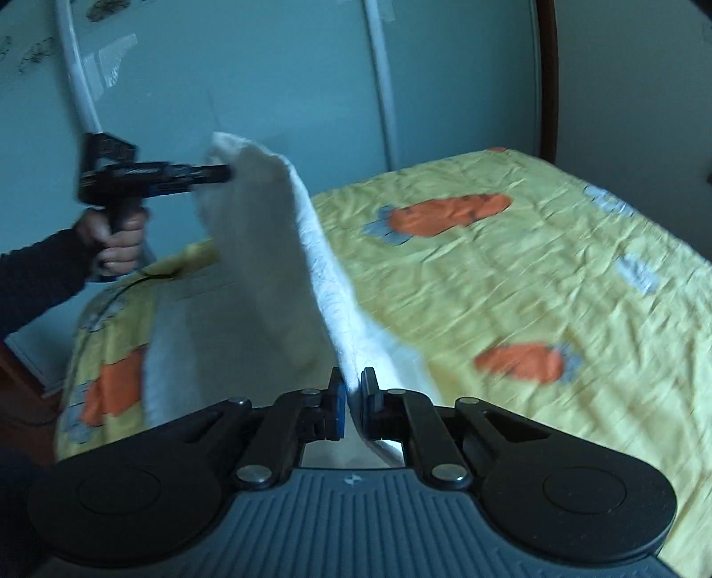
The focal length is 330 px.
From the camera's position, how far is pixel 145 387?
11.26 inches

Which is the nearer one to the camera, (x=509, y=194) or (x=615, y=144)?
(x=509, y=194)

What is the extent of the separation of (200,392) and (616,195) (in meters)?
1.486

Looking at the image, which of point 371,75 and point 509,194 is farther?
point 371,75

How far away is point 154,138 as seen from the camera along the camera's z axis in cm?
64.7

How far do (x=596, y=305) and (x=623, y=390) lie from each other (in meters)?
0.108

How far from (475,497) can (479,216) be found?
1.466ft

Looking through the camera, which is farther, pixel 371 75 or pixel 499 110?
pixel 499 110

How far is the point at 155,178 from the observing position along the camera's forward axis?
0.896 ft

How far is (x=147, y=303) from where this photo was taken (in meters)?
0.403

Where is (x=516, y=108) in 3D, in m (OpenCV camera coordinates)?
(0.660, -0.755, 1.061)

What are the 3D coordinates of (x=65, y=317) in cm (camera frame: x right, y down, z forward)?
(-89.4, 6.3, 75.4)

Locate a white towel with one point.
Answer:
(267, 266)

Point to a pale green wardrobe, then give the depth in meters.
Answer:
[267, 79], 0.685 meters

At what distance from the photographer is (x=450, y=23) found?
0.763 m

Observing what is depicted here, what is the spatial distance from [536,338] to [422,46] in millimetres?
946

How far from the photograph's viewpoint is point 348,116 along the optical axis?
0.831m

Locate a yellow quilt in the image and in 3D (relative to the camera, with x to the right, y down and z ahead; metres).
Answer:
(512, 288), at (0.172, -0.009, 0.329)

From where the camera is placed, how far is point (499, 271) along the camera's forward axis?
351 mm

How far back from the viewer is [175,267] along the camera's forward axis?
1.504 ft
